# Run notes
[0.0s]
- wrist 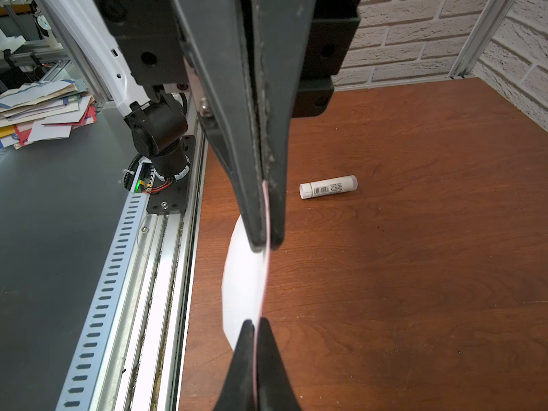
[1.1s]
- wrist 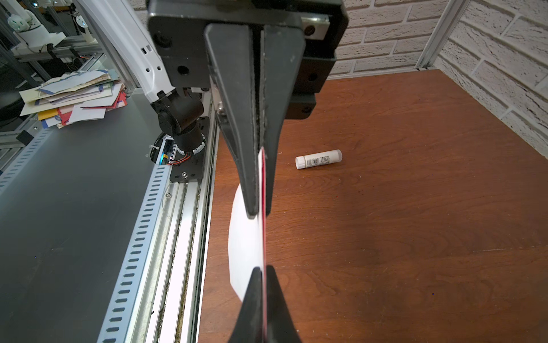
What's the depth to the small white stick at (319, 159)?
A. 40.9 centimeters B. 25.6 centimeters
A. 40.9 centimeters
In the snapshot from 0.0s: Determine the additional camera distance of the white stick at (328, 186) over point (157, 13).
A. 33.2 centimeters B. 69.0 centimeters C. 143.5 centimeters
A. 33.2 centimeters
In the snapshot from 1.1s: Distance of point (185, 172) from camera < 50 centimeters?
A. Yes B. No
A. Yes
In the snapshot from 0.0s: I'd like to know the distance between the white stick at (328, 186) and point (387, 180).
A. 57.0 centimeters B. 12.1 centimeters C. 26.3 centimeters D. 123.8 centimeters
B. 12.1 centimeters
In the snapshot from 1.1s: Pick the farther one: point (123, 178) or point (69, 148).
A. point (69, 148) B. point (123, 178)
A. point (69, 148)
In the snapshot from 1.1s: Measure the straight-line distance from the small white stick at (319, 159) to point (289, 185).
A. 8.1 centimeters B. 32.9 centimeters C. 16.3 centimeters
A. 8.1 centimeters
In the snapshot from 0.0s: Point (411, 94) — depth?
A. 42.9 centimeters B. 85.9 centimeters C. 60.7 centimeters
C. 60.7 centimeters
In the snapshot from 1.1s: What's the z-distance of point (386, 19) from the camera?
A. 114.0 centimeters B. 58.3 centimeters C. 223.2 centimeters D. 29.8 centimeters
B. 58.3 centimeters
